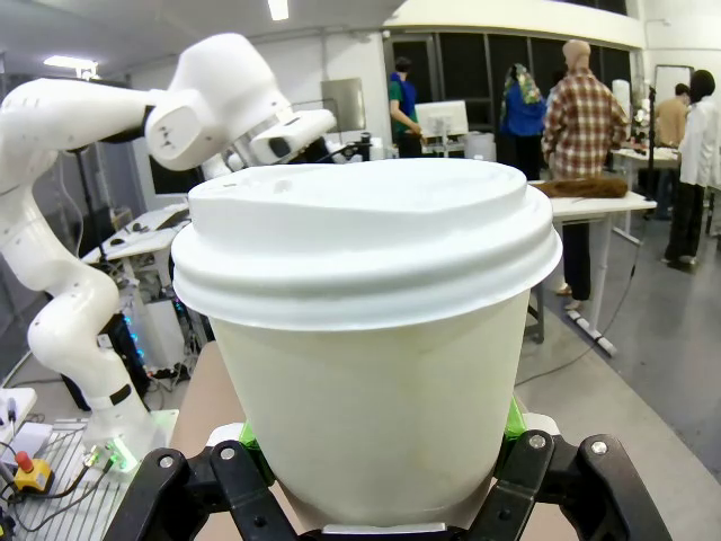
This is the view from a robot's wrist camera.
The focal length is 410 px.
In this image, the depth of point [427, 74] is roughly 573 cm.
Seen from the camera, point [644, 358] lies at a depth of 190 cm.
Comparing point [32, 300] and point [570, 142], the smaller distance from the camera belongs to point [570, 142].
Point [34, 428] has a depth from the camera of 84 cm.
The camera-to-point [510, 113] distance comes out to 406 cm.
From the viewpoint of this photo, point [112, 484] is 68 cm away.
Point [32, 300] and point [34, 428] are 333 cm apart.
